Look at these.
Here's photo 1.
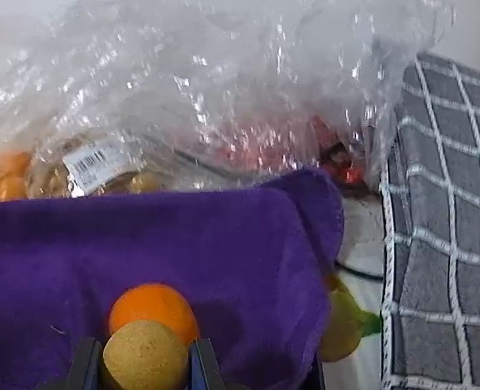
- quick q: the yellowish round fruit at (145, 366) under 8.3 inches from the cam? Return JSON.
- {"estimate": true}
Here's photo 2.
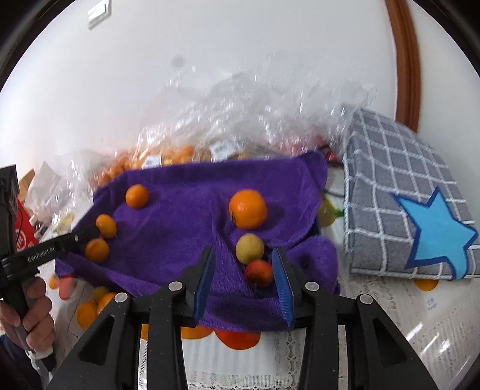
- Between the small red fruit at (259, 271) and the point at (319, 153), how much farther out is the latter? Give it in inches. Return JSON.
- {"estimate_in": 3.9}
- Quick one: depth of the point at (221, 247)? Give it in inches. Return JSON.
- {"estimate_in": 7.1}
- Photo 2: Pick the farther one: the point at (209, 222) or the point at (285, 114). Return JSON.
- {"estimate": "point at (285, 114)"}
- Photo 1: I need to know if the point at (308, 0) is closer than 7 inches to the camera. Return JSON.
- {"estimate": false}
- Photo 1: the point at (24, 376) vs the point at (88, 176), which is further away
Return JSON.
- {"estimate": "point at (88, 176)"}
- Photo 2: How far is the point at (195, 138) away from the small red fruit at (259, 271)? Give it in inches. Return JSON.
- {"estimate_in": 12.4}
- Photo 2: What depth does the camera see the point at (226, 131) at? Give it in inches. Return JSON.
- {"estimate_in": 12.5}
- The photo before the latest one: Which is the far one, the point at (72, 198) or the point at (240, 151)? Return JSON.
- {"estimate": "point at (240, 151)"}
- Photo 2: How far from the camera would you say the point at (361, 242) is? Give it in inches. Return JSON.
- {"estimate_in": 5.7}
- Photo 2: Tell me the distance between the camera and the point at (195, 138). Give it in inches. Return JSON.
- {"estimate_in": 14.2}
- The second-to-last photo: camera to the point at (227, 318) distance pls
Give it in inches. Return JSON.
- {"estimate_in": 8.0}
